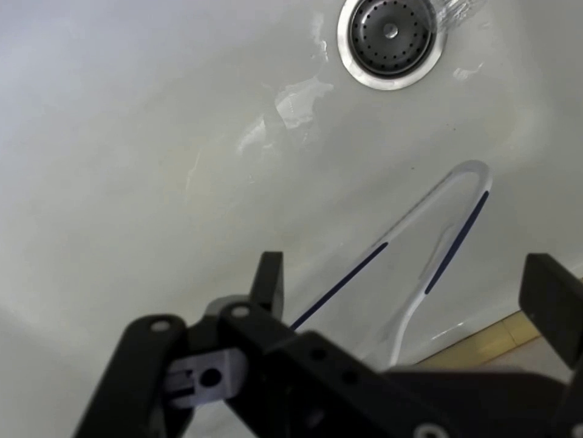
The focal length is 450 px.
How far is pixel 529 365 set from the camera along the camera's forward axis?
39.2 cm

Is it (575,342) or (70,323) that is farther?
(70,323)

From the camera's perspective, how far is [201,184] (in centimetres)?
50.6

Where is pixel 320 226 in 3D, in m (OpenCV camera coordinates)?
(0.035, 0.009, 0.542)

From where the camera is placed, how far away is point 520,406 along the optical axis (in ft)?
0.27

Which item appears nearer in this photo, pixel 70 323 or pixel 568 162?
pixel 568 162

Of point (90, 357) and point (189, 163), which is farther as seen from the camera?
point (90, 357)

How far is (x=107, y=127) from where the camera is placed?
1.530 feet

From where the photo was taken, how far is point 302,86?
45.9 centimetres

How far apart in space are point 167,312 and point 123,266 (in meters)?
0.09

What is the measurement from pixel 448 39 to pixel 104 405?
1.508ft

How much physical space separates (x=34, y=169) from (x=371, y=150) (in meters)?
0.36

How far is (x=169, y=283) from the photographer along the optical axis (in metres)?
0.57

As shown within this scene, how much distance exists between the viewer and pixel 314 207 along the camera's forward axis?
0.53 meters

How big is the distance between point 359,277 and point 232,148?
0.687 feet

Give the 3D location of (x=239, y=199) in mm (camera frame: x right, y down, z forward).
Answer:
(-60, -22, 519)

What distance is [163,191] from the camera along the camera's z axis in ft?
1.67

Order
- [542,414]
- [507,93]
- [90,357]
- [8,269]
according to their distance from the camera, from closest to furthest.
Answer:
[542,414]
[507,93]
[8,269]
[90,357]

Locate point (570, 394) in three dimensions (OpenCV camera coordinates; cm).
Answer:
(4.9, 3.1, 7.5)

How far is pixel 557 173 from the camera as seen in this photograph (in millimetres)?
446

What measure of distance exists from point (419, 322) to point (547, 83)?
0.27m

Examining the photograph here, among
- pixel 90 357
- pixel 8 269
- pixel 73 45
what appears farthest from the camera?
pixel 90 357

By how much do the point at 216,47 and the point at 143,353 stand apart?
15.33 inches
